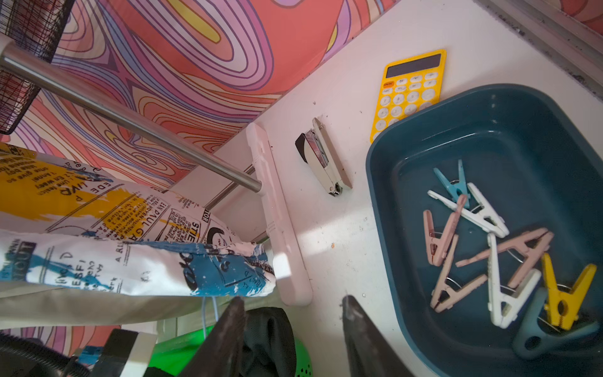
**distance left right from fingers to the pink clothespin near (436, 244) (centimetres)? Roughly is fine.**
It's 16 cm right.

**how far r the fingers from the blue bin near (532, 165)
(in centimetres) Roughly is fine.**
Looks like 29 cm.

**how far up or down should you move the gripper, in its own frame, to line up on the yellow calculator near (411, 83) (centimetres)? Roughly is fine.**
You'd move 8 cm up.

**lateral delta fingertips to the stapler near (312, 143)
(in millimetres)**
About 37 mm right.

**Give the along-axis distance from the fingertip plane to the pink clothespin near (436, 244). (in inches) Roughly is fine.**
About 5 in along the axis.

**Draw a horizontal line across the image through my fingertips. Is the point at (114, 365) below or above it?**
The point at (114, 365) appears below the fingertips in the image.

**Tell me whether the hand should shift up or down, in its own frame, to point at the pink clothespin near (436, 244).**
The gripper should go down.

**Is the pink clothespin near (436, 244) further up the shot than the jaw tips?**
Yep.

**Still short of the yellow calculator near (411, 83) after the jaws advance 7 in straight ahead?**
Yep.

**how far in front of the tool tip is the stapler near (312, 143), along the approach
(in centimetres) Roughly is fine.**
Approx. 33 cm.

